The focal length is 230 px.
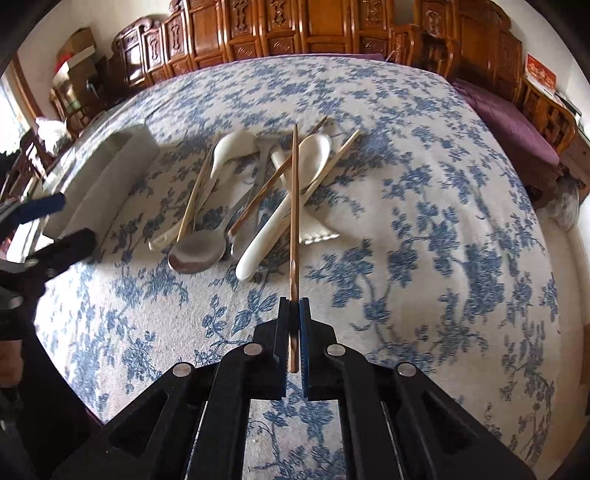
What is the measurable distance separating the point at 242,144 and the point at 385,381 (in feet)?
0.755

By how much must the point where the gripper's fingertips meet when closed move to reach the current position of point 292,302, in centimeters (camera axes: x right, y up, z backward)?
(-0.2, 0.8, 1.1)

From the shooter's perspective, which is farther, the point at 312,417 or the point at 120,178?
the point at 120,178

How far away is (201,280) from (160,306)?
43mm

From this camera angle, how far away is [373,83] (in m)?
0.323

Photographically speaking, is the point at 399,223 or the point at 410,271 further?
the point at 399,223

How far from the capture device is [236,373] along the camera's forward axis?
6.1 centimetres

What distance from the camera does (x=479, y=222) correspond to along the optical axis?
16.0 cm

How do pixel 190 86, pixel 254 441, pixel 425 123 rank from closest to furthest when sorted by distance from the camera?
pixel 254 441, pixel 425 123, pixel 190 86

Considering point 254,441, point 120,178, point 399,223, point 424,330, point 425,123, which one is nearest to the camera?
point 254,441

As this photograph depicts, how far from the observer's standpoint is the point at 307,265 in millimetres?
160

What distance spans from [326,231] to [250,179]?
96 millimetres

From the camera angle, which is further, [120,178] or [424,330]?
[120,178]

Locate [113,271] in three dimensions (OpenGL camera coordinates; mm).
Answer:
(-185, -22, -178)

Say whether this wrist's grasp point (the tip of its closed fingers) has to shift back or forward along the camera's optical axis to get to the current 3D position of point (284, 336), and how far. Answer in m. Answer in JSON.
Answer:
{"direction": "back", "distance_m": 0.044}

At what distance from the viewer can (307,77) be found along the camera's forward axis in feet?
1.159

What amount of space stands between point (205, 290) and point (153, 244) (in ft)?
0.235

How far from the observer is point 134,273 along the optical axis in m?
0.174

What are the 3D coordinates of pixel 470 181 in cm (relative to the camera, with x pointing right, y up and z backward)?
(19.3, 7.4, -18.5)

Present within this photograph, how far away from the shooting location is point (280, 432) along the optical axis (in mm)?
106

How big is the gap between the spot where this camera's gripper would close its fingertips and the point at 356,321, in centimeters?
4.1

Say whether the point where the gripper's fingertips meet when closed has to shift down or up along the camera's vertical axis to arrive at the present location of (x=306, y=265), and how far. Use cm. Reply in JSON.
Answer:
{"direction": "up", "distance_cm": 2.5}

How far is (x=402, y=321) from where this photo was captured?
0.434ft

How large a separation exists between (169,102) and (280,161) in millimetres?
443

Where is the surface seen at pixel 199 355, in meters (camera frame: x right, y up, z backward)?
(-0.065, -0.073, -0.135)

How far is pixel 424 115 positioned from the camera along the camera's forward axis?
0.257 m

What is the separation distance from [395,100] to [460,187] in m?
0.202
